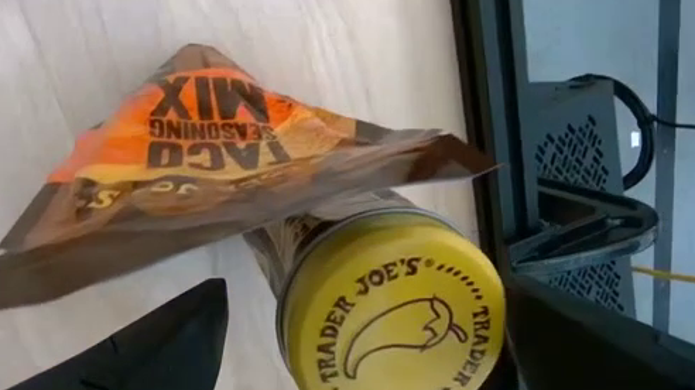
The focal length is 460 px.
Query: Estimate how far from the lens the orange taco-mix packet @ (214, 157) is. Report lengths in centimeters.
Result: 9.8 centimeters
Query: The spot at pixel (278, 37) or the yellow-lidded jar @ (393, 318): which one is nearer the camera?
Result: the yellow-lidded jar @ (393, 318)
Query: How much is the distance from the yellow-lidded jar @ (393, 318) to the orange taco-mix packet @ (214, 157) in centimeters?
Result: 5.0 centimeters
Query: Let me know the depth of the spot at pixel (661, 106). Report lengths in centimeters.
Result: 130.4 centimeters
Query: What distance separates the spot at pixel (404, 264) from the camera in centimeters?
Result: 8.8 centimeters
